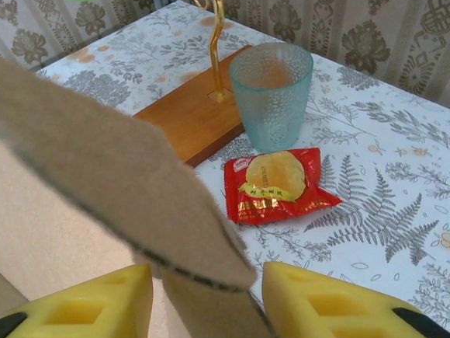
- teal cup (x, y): (271,93)
